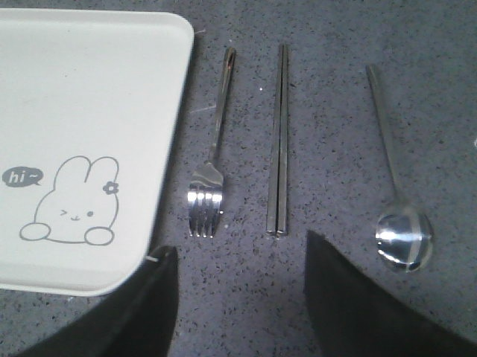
Still short of the spoon after the jaws advance 80 millimetres straight ahead? (Y/N)
Answer:
Y
Depth to the grey rabbit drawing, please. Give it in mm. Leave out the unit.
Answer:
265
Is the gripper's aim off the fork by no more than 29 millimetres? (Y/N)
Answer:
N
From the wrist camera's point of view, how high or low is the white plate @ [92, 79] relative to the gripper's aim? Give it in mm. Leave out the unit. Count down as positive.
Answer:
-31
The grey rabbit drawing - right of the hand or not? (Y/N)
Answer:
N
Which way to the spoon from the tool tip, left or right?
Answer:
right
